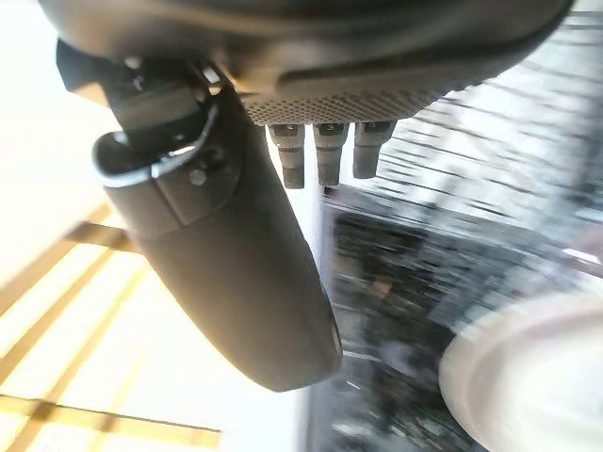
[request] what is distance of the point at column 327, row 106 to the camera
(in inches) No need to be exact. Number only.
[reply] 3
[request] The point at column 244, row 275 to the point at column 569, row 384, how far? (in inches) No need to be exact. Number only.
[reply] 11
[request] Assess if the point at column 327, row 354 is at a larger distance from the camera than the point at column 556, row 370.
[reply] nope
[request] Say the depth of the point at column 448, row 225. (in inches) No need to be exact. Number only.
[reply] 21
